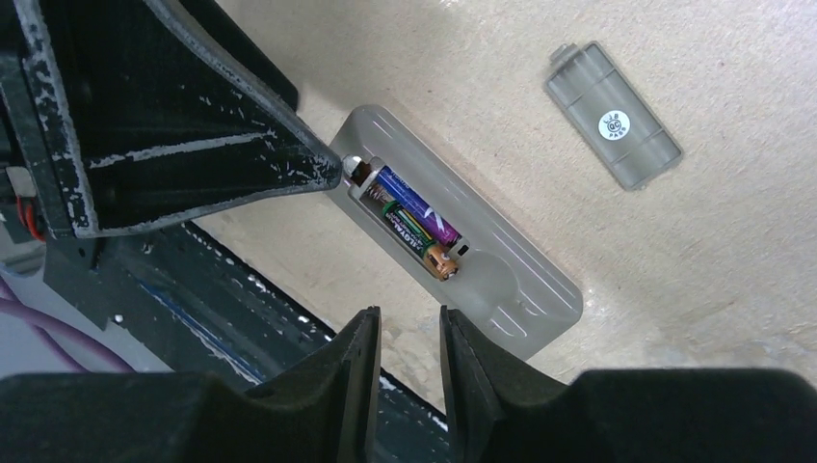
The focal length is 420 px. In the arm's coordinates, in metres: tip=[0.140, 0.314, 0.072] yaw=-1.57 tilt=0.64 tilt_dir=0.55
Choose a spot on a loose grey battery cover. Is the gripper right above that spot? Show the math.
Loose grey battery cover: pixel (614, 116)
Where the gripper would land: (441, 278)
Error right in the image ≈ 0.061 m
Error up in the image ≈ 0.067 m
Image right, in the arm's axes = (cos(yaw), sin(yaw)) = (cos(-1.57), sin(-1.57)) = (0.001, -1.000)
Image up, in the arm's axes = (-sin(yaw), cos(yaw)) = (1.000, 0.001)
Move = error right × image right + error up × image up = 0.061 × (0.001, -1.000) + 0.067 × (1.000, 0.001) = (0.067, -0.061) m
New position = tip + move = (0.140, 0.314) + (0.067, -0.061) = (0.207, 0.253) m
Length of the move = √(0.067² + (-0.061)²) = 0.091 m
Lined up (within 0.02 m)? 0.091 ≥ 0.02, so no
